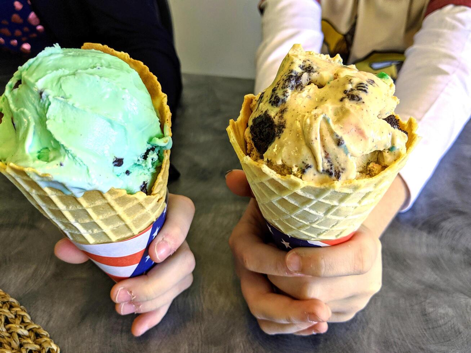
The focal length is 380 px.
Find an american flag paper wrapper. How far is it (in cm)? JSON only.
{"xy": [126, 253], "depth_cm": 17.7}
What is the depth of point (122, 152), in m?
0.148
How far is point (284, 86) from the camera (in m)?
0.145
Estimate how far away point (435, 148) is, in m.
0.228
